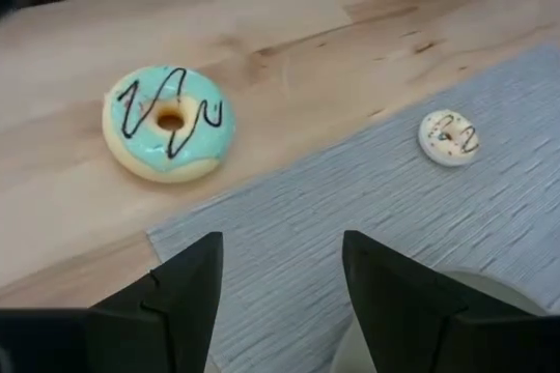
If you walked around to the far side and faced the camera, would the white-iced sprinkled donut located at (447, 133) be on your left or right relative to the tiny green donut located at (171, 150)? Left
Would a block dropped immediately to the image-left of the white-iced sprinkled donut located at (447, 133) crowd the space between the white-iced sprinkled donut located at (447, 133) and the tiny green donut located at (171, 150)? Yes
